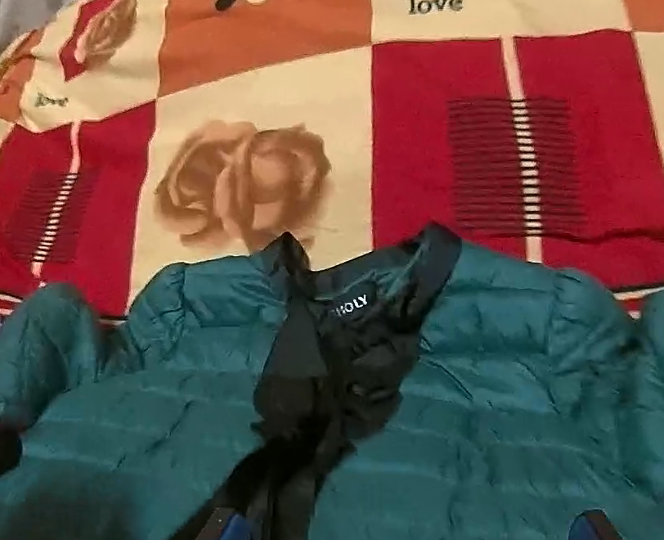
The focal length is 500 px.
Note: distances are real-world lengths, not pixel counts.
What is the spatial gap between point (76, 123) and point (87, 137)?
0.036 m

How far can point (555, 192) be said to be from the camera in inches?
16.14

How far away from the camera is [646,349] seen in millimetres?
298

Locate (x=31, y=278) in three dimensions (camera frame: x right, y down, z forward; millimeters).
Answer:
(-371, -10, 547)

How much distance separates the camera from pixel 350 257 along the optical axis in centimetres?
45.4

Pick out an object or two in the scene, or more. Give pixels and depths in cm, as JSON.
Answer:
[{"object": "black zip strip", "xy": [307, 426], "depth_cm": 30.8}]

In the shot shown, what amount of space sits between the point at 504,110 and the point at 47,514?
0.476 meters

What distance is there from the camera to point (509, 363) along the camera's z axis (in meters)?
0.358

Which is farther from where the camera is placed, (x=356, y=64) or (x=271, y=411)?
(x=356, y=64)

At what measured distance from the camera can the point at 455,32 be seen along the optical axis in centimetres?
46.6

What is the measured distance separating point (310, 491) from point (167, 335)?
0.850ft

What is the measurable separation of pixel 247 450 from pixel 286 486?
5.0cm

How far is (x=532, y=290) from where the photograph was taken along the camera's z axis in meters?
0.376

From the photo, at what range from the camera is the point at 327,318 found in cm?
41.7

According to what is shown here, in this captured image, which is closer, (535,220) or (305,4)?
(535,220)

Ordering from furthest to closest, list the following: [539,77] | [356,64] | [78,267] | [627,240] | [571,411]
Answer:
1. [78,267]
2. [356,64]
3. [539,77]
4. [627,240]
5. [571,411]

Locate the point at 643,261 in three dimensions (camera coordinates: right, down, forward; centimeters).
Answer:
(26.4, -1.9, 37.5)

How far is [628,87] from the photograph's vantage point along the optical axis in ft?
1.322
